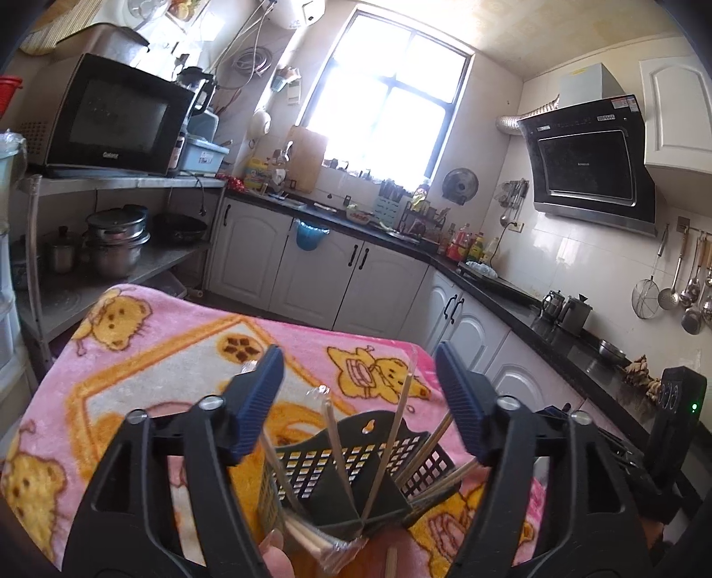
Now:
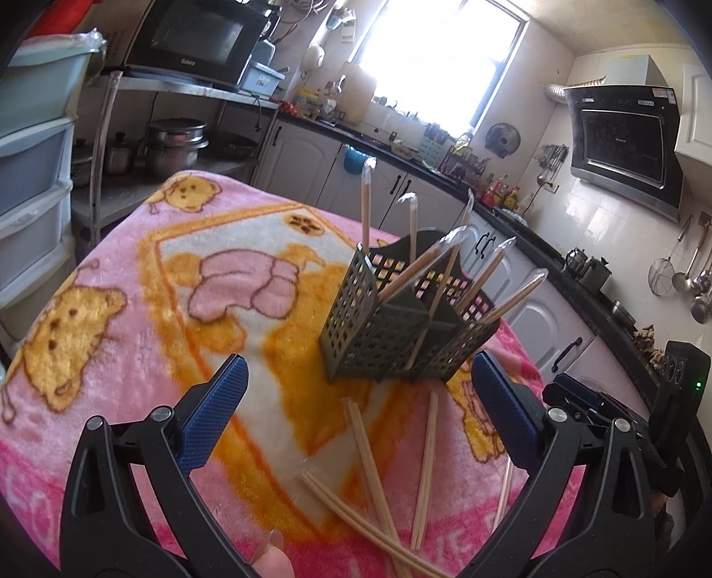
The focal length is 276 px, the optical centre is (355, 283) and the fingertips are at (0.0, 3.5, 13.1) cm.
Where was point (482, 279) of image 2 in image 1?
[437, 434]
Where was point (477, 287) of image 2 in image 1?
[432, 444]
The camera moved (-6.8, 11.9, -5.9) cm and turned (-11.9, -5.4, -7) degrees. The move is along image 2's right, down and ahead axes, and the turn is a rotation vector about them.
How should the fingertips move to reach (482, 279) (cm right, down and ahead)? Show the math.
Same point in image 1: (437, 434)
Lens distortion: too large to triangulate
Depth ≈ 32.5 cm
Right of the camera ≈ 16.2 cm
Down from the camera ≈ -0.5 cm
Offset = (right, down, depth) - fingertips = (16.2, -0.5, 32.5) - (0.0, 3.5, 13.1) = (16.2, -4.0, 19.4) cm
Is that point where the fingertips would close? no
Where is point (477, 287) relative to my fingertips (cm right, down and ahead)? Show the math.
Same point in image 1: (432, 444)
Lens distortion: too large to triangulate
Depth ≈ 32.3 cm
Right of the camera ≈ 15.4 cm
Down from the camera ≈ 0.5 cm
Offset = (right, down, depth) - fingertips = (15.4, 0.5, 32.3) - (0.0, 3.5, 13.1) = (15.4, -3.0, 19.2) cm
Is that point where the fingertips would close? no
